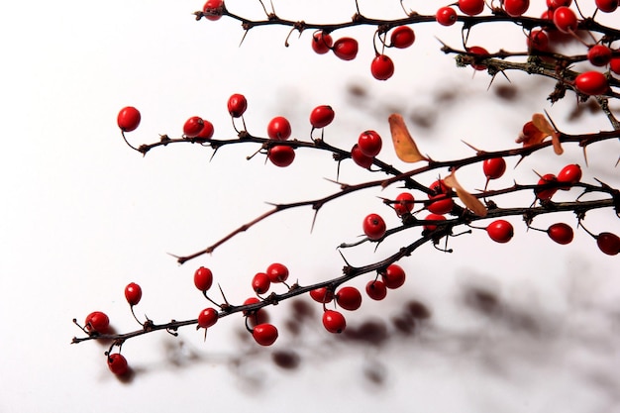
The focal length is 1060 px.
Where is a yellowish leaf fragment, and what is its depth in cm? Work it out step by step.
Location: (403, 141)
Endpoints: (390, 115), (414, 161)
Apparent span = sqrt((414 - 390)^2 + (161 - 115)^2) = 52 px
Physical span: about 1.8 cm
Distance from the camera = focal length * physical span / apparent span = 1060 * 1.8 / 52 = 36.7 cm
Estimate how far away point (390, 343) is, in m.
0.48
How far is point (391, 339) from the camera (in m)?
0.48
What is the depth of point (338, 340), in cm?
48.1
